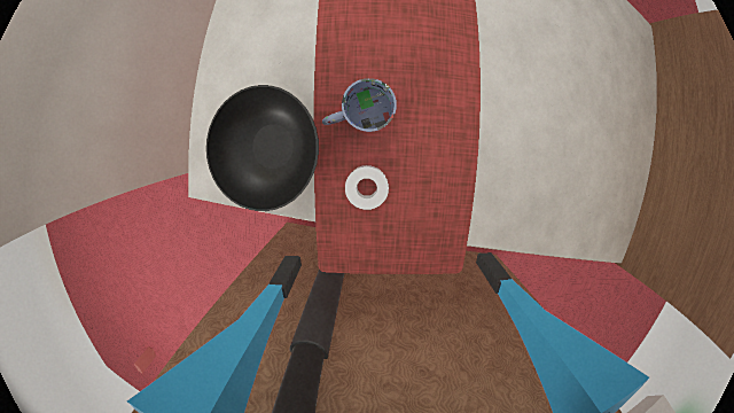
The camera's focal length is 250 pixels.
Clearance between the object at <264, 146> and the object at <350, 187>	5.4 cm
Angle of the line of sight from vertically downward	16 deg
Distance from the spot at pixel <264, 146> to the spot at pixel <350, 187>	15.9 cm
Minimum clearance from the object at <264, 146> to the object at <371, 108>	1.2 cm
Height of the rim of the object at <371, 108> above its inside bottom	5.3 cm
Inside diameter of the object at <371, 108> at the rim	6.6 cm
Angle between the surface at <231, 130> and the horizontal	51 deg
